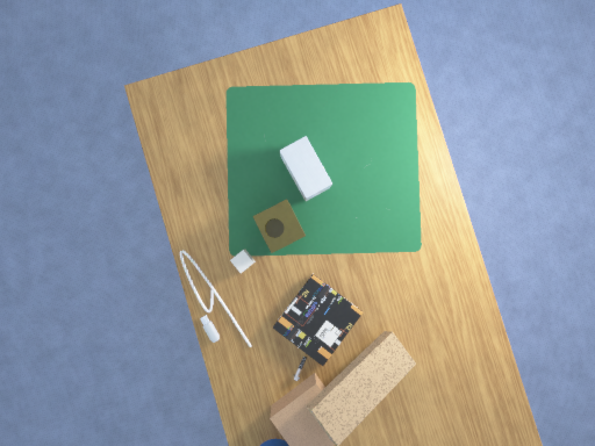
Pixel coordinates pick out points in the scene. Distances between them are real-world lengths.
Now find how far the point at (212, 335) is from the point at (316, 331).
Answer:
0.195 m
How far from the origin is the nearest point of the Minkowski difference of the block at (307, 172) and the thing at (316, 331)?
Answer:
0.139 m
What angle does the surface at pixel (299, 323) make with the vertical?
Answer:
90 degrees
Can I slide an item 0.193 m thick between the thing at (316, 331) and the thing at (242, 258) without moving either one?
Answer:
No
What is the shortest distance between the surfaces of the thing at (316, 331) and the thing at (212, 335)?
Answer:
0.103 m
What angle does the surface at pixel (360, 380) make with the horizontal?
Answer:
20 degrees
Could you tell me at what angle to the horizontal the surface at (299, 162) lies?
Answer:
0 degrees
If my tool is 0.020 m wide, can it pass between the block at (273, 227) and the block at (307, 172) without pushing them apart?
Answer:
Yes
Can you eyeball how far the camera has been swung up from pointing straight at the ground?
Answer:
2 degrees
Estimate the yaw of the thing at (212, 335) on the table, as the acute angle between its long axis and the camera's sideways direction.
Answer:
60 degrees
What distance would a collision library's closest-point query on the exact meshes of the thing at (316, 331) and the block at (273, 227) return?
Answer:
0.071 m
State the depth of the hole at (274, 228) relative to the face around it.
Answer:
0.016 m
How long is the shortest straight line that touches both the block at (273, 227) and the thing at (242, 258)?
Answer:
0.039 m
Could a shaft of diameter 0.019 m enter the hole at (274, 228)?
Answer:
Yes
